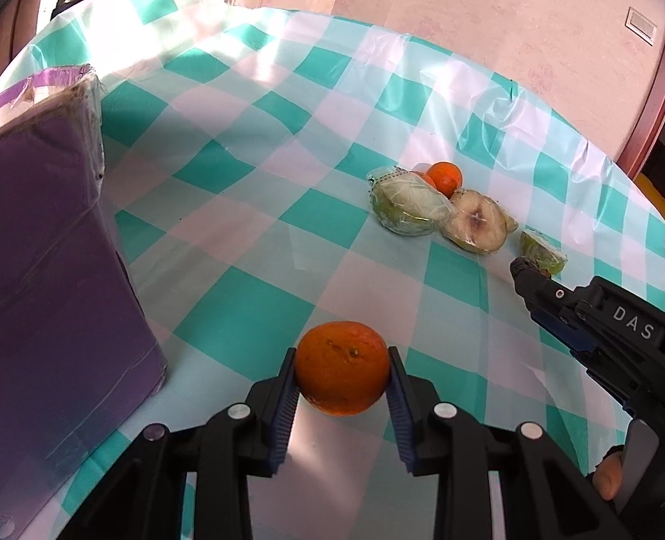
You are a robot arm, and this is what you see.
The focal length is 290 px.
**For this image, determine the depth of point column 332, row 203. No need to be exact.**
Approximately 24 centimetres.

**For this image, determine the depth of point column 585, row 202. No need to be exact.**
Approximately 27 centimetres.

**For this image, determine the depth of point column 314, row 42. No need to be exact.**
Approximately 30 centimetres.

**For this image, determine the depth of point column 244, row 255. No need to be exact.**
Approximately 18 centimetres.

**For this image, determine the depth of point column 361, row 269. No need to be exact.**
Approximately 19 centimetres.

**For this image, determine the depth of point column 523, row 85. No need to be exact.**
Approximately 52 centimetres.

